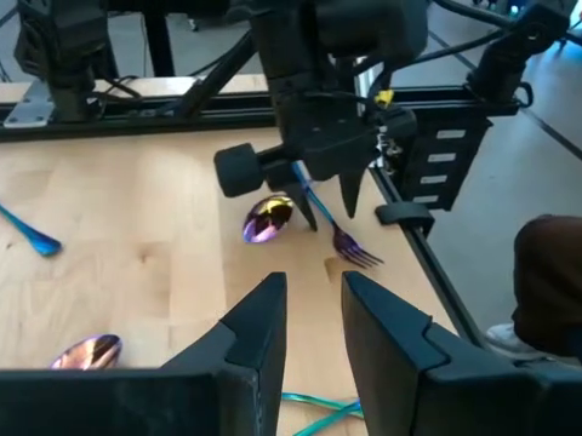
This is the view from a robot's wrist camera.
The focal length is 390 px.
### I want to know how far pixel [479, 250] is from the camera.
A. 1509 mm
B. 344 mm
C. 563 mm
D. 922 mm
A

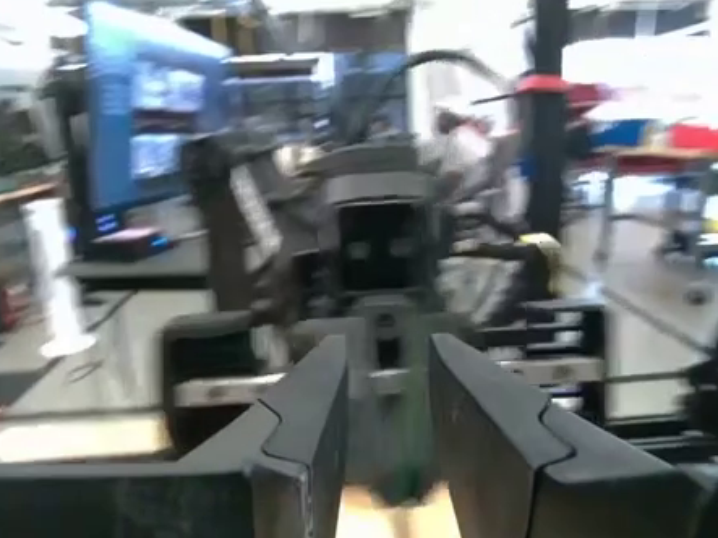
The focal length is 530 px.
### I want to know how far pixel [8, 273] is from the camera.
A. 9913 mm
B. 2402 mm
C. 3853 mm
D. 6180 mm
C

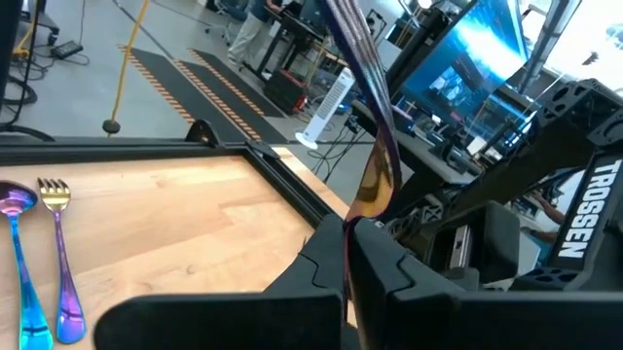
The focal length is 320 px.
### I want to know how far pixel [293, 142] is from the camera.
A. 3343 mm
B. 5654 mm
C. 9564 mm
A

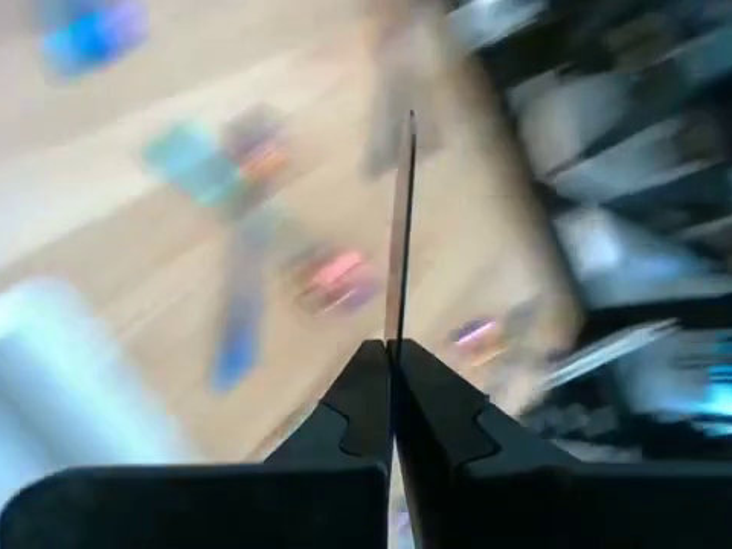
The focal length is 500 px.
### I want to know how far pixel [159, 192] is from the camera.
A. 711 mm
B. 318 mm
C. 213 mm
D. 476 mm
B

